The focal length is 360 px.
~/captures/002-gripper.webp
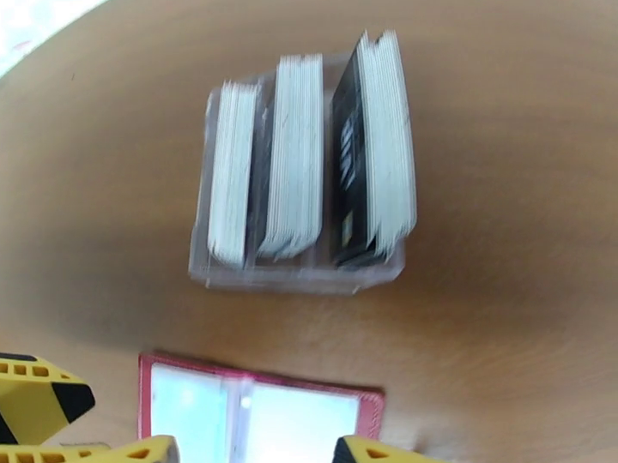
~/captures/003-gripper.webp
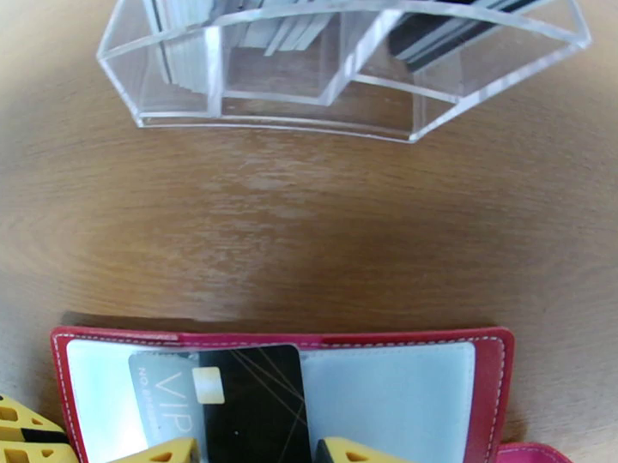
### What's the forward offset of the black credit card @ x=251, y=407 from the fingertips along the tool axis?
Around 0.9 cm

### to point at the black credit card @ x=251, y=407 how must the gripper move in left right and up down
Left: 0.8 cm; up: 0.4 cm

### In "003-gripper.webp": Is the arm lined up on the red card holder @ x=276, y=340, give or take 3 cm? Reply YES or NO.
YES

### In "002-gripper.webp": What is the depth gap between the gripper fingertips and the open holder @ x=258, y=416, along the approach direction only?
Around 7.8 cm

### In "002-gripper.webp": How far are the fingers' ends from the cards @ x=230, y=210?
Around 10.2 cm

